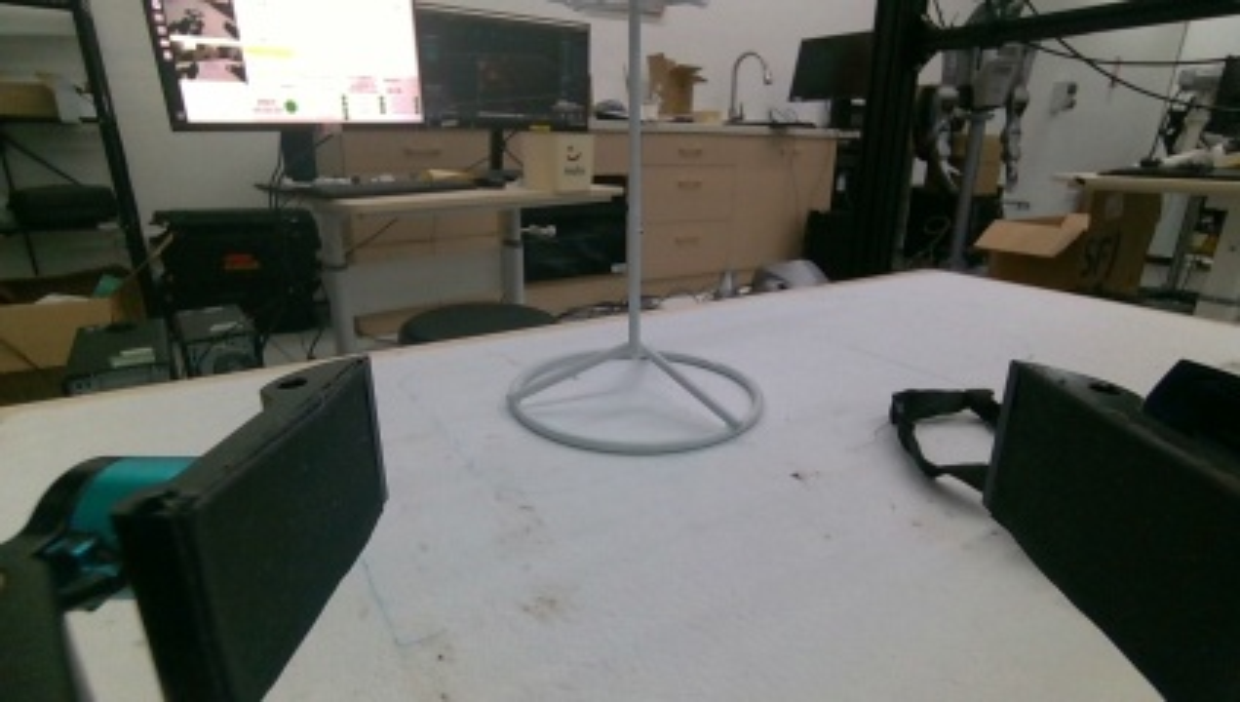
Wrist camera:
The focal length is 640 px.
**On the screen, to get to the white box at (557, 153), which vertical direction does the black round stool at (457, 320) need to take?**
Up

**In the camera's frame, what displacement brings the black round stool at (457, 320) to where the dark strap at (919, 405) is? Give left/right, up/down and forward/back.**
Right 18.8 inches / down 3.5 inches / back 37.9 inches

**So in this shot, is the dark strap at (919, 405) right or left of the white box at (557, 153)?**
Right

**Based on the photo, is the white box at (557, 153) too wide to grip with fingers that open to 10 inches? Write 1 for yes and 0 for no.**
0

